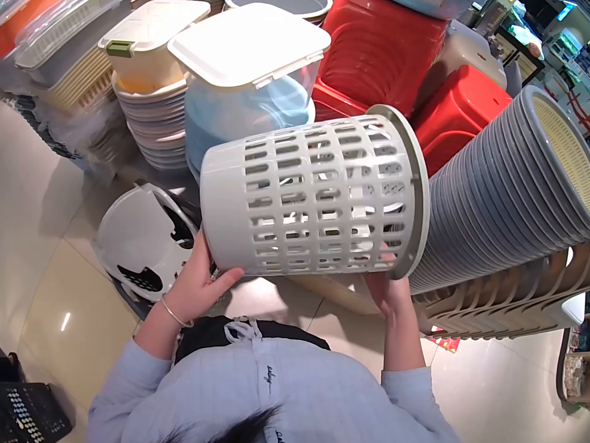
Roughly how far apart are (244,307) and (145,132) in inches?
36.23

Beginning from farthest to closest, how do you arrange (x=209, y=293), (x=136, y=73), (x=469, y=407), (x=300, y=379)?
(x=469, y=407), (x=136, y=73), (x=209, y=293), (x=300, y=379)

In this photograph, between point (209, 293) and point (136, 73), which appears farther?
point (136, 73)

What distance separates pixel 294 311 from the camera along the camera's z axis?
4.422 feet

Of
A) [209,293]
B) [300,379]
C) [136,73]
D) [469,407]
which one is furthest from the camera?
[469,407]

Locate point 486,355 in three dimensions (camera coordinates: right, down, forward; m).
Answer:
(1.319, 0.894, 1.368)

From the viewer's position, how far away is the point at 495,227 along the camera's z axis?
359 mm

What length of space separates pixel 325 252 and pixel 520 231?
1.038 feet

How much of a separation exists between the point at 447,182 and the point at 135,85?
83.6 centimetres

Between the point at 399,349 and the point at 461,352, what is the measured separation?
147.9 cm

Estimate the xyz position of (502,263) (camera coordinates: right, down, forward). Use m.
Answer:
(0.401, 0.073, 0.414)

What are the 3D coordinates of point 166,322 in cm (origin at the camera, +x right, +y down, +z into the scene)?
(-16.2, 12.3, 30.0)

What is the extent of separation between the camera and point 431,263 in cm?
57.5

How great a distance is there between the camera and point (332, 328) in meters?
1.317

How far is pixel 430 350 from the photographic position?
4.541 feet

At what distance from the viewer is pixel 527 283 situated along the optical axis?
18.07 inches

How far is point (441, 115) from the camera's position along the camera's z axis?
24.37 inches

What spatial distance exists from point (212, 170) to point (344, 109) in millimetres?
573

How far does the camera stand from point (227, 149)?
31.1cm

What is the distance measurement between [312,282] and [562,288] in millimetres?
1158

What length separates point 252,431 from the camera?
0.179 meters

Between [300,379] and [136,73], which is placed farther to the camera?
[136,73]

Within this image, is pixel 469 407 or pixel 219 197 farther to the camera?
pixel 469 407
